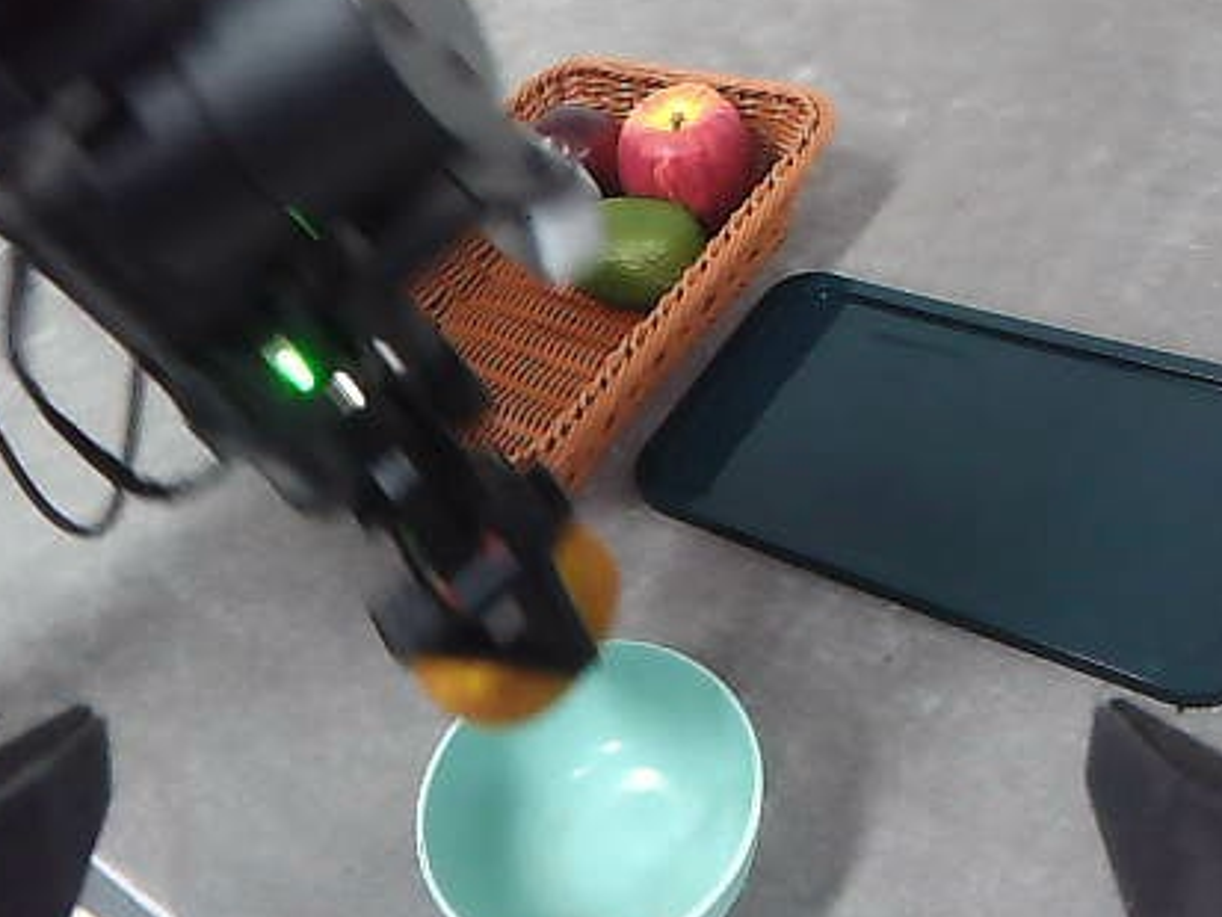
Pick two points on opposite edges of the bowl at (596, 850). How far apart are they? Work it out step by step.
Actual size ≈ 11.8 cm
Edge pixels: (439, 908), (759, 742)
Size in pixels = sqrt((759 - 439)^2 + (908 - 742)^2) = 360 px
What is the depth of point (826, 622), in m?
0.538
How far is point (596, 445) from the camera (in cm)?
60.9
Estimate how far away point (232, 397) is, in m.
0.338
